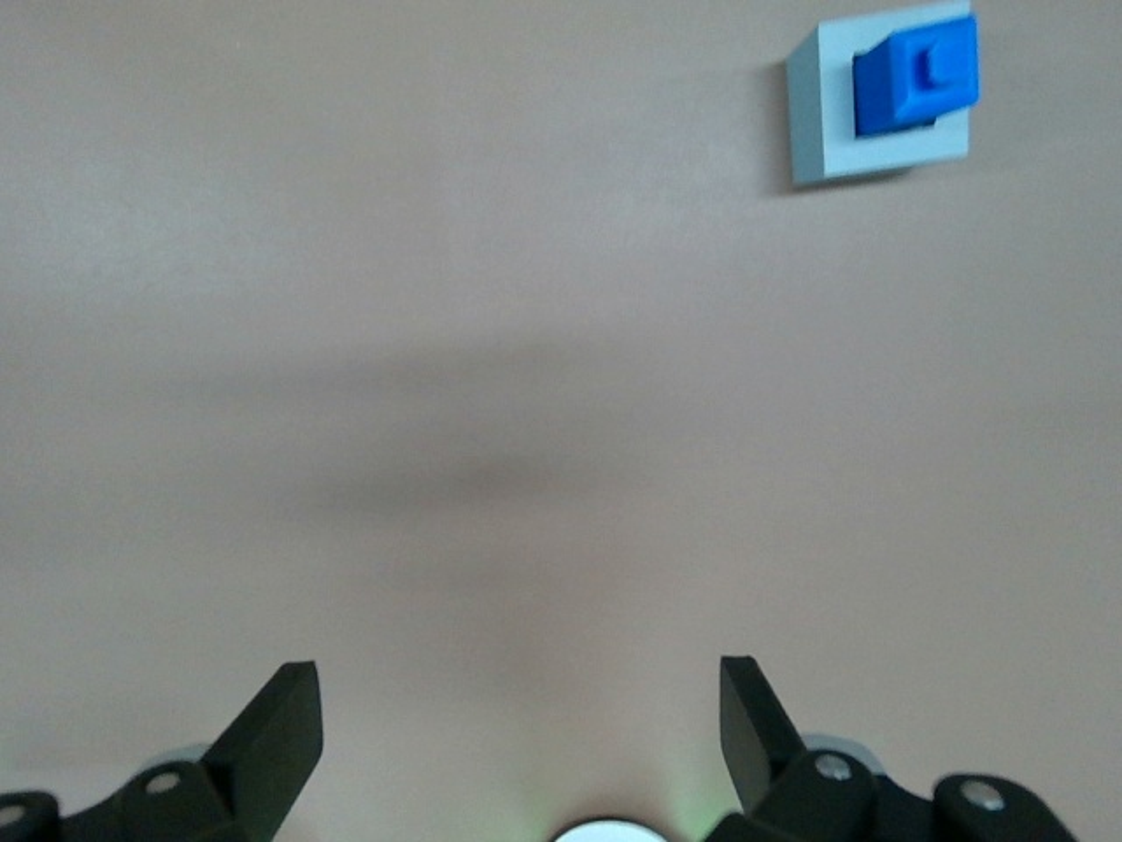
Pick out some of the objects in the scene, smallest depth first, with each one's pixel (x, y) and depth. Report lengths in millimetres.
blue plastic block: [917, 76]; 387 mm
light blue block: [826, 144]; 439 mm

